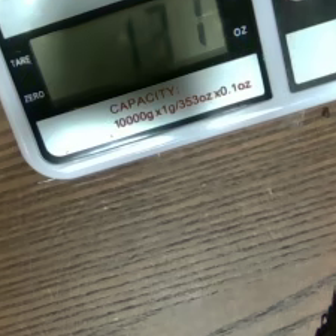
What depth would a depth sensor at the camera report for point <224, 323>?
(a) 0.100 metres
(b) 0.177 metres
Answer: (b)
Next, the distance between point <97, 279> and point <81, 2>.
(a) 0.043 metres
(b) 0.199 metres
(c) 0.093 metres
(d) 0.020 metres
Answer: (c)
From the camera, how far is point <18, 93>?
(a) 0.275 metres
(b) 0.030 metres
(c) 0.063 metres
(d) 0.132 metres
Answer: (d)
